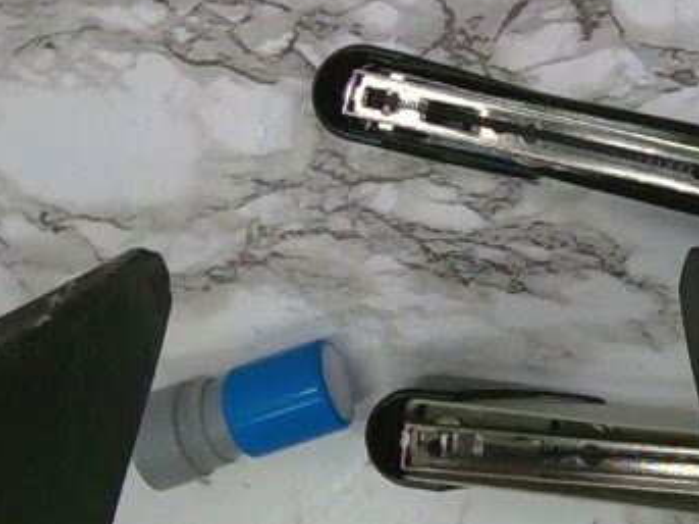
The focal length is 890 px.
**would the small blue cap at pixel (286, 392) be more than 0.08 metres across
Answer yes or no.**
no

